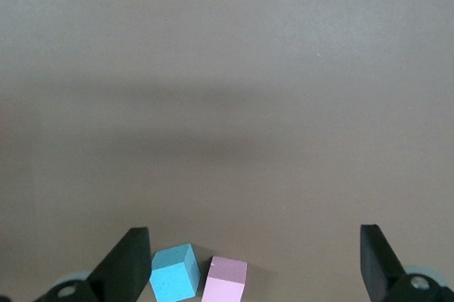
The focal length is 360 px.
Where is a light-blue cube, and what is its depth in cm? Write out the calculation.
Position in the image: (176, 270)
Edges: (167, 250), (181, 299)
Size in pixels = √((181 - 167)² + (299 - 250)²) = 51 px
Physical size ≈ 7.8 cm
Depth = focal length · physical size / size in pixels = 360 · 7.8 / 51 = 55.1 cm
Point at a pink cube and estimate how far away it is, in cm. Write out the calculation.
Position in the image: (225, 283)
Edges: (206, 283), (242, 291)
Size in pixels = √((242 - 206)² + (291 - 283)²) = 37 px
Physical size ≈ 5.7 cm
Depth = focal length · physical size / size in pixels = 360 · 5.7 / 37 = 55.5 cm
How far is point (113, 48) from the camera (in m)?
0.548
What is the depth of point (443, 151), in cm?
58.4
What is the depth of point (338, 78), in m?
0.563
